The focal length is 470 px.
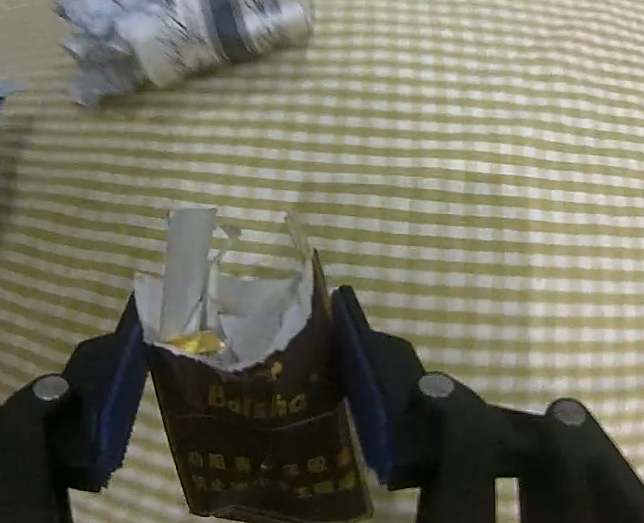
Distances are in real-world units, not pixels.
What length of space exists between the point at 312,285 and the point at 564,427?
0.219 feet

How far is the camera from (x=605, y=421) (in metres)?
0.160

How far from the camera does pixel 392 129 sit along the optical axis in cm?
20.6

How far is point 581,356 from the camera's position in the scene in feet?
0.553

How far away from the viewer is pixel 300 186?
0.201 meters

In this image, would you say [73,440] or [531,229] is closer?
[73,440]

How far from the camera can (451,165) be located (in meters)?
0.197

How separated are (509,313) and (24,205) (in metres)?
0.239

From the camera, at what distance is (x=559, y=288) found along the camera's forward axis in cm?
17.8

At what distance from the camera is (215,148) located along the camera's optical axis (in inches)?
8.27

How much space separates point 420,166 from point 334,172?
0.126 feet

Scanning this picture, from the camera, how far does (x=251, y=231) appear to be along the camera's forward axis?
196mm

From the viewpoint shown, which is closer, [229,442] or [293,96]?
[229,442]

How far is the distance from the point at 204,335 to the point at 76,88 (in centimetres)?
18.5

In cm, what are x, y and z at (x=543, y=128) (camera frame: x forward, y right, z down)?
(19.8, 10.8, -5.8)

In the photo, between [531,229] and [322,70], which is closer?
[531,229]

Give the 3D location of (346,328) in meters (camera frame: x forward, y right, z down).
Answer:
(0.107, 0.006, 0.015)

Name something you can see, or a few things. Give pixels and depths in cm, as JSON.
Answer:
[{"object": "torn brown cigarette pack", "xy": [263, 418], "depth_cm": 10.6}, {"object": "patterned paper cup", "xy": [216, 16], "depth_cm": 18.5}]
